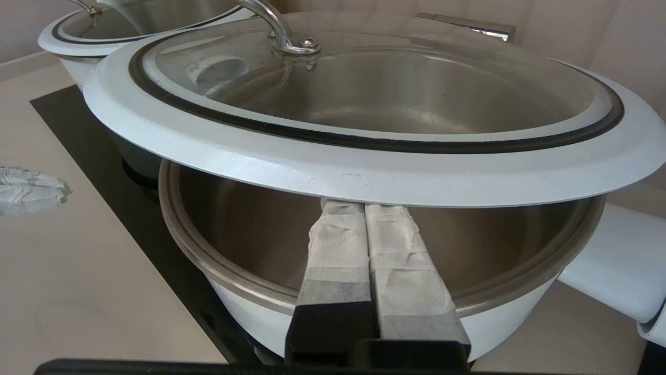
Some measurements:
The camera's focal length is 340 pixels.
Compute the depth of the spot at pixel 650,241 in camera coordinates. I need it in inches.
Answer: 7.7
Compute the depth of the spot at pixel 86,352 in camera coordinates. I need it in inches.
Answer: 10.5
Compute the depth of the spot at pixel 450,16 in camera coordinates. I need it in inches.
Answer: 16.9
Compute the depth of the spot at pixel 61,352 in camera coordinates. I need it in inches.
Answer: 10.5
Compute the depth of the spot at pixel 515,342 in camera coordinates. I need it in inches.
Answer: 9.9
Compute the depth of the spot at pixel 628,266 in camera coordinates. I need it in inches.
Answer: 7.5
